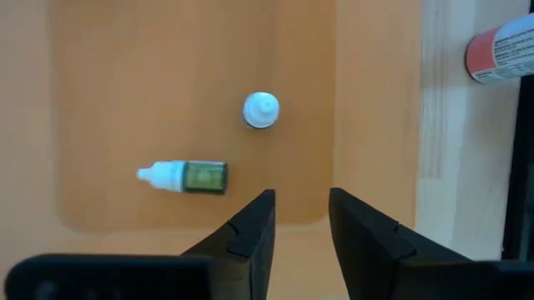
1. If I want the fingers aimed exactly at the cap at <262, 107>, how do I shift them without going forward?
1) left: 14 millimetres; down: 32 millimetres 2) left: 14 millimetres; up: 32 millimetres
2)
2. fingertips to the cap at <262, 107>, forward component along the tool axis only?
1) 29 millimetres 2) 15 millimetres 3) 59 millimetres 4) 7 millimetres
1)
